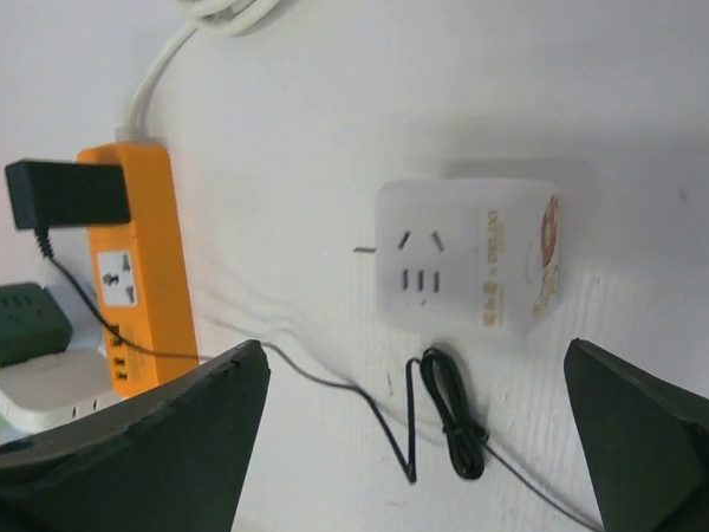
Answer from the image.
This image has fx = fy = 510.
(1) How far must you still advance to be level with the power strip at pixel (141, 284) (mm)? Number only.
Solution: 113
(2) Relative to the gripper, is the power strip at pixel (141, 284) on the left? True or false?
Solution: true
